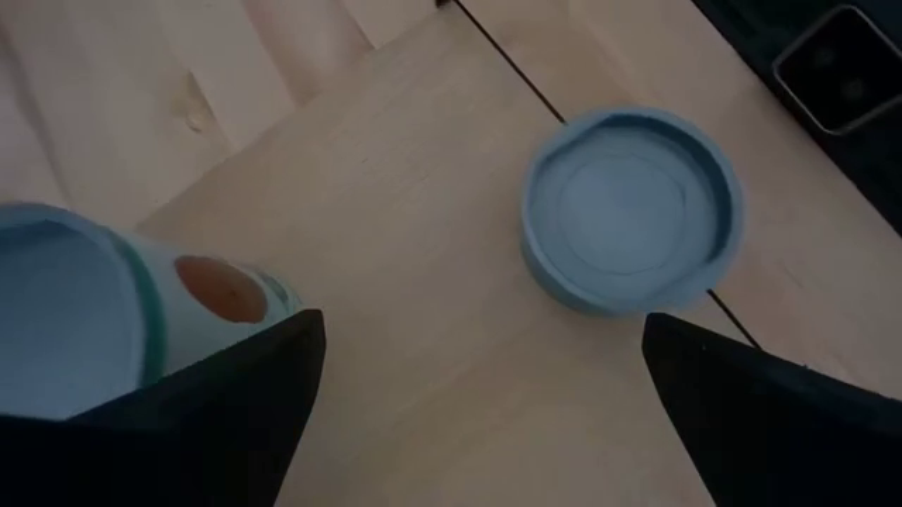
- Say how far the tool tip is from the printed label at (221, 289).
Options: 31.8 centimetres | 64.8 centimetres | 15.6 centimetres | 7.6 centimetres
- 7.6 centimetres
